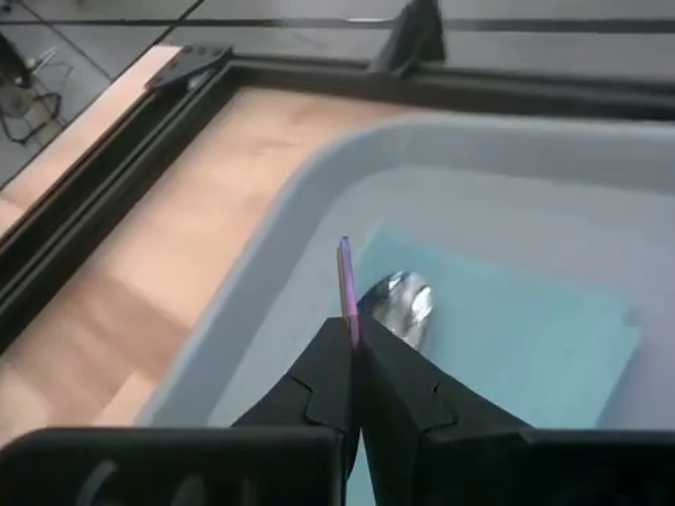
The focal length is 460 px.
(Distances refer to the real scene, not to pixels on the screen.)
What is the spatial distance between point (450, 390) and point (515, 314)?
14.3cm

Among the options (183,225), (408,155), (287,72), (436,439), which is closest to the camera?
(436,439)

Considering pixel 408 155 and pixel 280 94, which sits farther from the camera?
pixel 280 94

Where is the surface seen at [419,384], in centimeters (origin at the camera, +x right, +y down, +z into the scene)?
(1.3, 2.1, 7.2)

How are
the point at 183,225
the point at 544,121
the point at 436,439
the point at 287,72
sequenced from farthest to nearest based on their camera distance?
1. the point at 287,72
2. the point at 183,225
3. the point at 544,121
4. the point at 436,439

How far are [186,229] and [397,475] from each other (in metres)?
0.258

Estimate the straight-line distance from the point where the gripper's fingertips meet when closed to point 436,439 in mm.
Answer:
54

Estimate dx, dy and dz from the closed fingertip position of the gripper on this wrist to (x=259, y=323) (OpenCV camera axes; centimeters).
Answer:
(-4.4, 1.7, 12.5)

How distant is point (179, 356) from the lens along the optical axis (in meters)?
0.214

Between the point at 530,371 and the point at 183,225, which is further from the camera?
the point at 183,225

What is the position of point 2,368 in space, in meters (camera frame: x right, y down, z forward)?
(-0.213, 0.074, 0.274)

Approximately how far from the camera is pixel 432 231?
239mm

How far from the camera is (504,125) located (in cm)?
24.1

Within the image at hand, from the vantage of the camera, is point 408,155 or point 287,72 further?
point 287,72

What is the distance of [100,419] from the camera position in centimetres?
23.2

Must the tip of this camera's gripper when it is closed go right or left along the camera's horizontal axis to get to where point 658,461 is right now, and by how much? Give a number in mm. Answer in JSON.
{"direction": "right", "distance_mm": 22}

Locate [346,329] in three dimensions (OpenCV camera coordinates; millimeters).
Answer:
(2, 16, 98)

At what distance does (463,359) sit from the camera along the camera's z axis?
0.643 ft

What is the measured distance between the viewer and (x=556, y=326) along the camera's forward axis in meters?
0.193

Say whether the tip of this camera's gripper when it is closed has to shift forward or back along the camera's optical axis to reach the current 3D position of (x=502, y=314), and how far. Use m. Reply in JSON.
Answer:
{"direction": "forward", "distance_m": 0.093}

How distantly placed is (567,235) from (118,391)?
24.0 centimetres

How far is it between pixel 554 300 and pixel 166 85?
0.354 metres

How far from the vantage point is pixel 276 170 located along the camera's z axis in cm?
30.6

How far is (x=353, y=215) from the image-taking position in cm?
26.0

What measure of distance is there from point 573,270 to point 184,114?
0.296 metres

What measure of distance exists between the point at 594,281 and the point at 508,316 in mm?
38

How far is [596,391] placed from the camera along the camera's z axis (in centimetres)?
17.5
